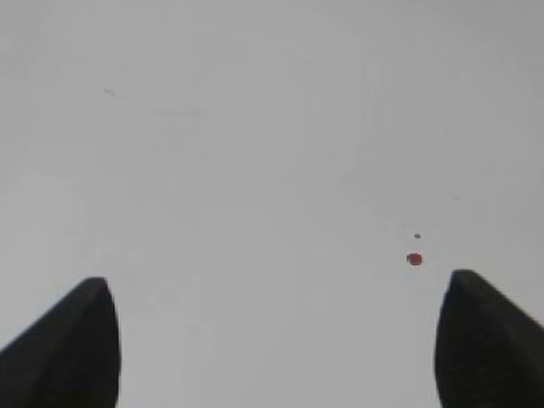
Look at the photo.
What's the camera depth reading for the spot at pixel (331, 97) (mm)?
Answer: Roughly 478 millimeters.
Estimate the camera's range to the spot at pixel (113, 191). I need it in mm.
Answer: 413 millimeters.
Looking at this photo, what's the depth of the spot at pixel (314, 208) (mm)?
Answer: It's 416 millimeters away.
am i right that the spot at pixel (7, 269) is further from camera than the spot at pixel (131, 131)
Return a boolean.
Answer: false
